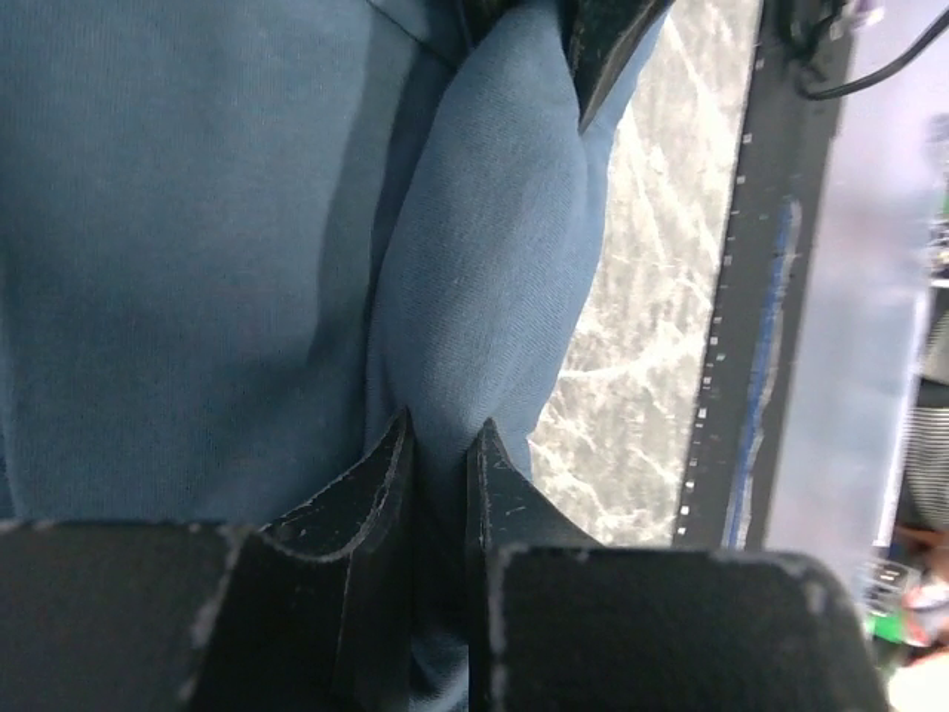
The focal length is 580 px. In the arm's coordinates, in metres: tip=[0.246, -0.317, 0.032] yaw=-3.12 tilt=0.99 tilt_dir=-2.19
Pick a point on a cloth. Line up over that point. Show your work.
Cloth: at (294, 218)
Going straight down, the gripper lands at: (409, 415)
Gap right in the picture ≈ -0.033 m
Gap up in the picture ≈ 0.052 m
Picture right, in the arm's axes = (cos(yaw), sin(yaw)) = (cos(-3.12), sin(-3.12)) = (-1.000, -0.022)
Picture up, in the arm's axes = (-sin(yaw), cos(yaw)) = (0.022, -1.000)
Move = gap right × picture right + gap up × picture up = -0.033 × (-1.000, -0.022) + 0.052 × (0.022, -1.000) = (0.034, -0.051) m
Target = tip + move = (0.246, -0.317) + (0.034, -0.051) = (0.280, -0.368) m
Distance to move = √(0.034² + (-0.051)²) = 0.061 m
Already lined up (within 0.02 m)? 0.061 ≥ 0.02, so no
